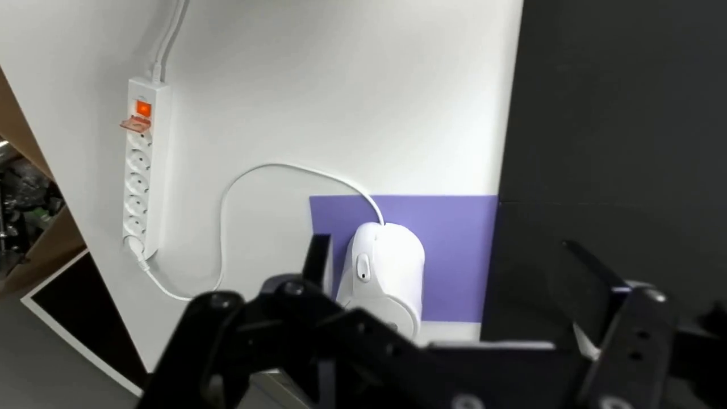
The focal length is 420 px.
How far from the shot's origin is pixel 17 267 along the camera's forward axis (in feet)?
3.813

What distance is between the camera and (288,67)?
60.7 cm

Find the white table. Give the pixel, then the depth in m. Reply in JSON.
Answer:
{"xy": [397, 114], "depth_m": 0.618}

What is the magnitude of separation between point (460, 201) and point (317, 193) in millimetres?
233

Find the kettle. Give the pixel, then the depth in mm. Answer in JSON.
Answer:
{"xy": [400, 259], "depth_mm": 600}

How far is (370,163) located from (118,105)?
0.413 m

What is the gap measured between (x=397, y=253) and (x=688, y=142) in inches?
17.13

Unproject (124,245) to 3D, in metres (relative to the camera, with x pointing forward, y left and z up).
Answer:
(0.734, 0.424, -0.069)

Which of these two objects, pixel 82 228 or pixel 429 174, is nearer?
pixel 429 174

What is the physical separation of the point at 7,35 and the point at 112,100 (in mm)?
174

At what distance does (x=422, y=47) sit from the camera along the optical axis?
22.55 inches

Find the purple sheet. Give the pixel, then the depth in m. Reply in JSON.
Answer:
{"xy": [454, 256], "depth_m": 0.713}

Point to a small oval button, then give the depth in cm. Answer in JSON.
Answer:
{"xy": [363, 267], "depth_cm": 54.2}

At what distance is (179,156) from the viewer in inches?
27.29

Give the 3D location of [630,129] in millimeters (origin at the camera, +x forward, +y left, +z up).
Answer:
(586, -371, 109)

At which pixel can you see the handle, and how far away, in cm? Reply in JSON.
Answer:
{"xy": [367, 241], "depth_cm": 56.9}

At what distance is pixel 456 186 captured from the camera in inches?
25.81

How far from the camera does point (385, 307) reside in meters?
0.545

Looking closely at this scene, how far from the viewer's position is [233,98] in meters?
0.638

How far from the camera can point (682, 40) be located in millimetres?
533

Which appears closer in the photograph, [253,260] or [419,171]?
[419,171]
